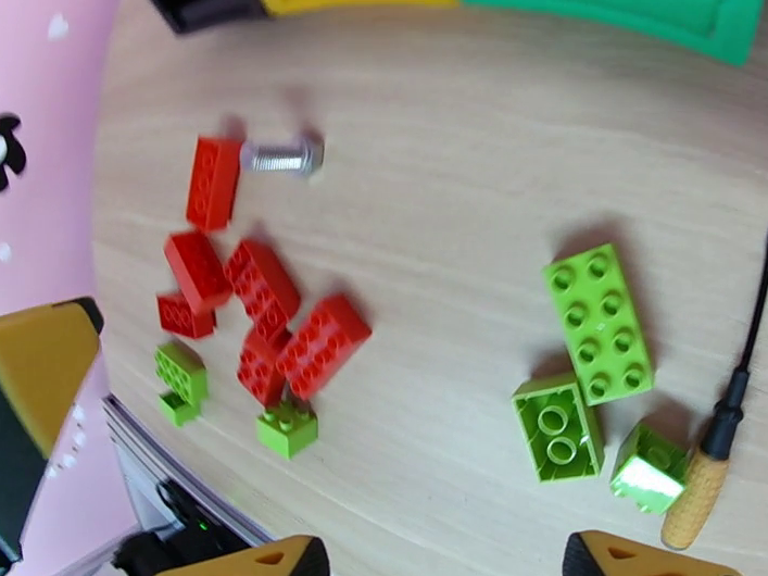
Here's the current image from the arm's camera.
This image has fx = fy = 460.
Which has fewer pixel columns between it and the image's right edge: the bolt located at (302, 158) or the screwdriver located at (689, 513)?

the screwdriver

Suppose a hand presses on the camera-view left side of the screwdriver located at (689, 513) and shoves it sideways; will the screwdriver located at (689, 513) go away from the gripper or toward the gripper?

away from the gripper

